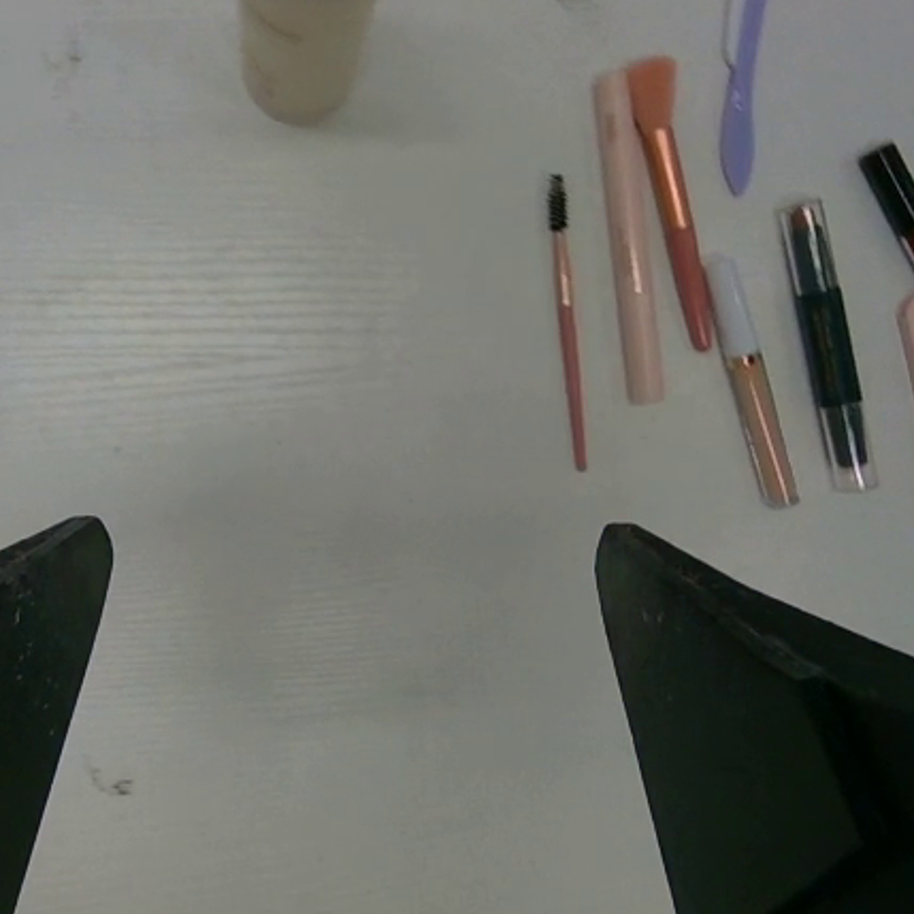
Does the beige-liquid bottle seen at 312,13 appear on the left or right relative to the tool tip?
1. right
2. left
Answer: 2
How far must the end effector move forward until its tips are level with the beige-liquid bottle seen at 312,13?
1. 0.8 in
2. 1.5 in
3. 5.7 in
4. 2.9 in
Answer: 3
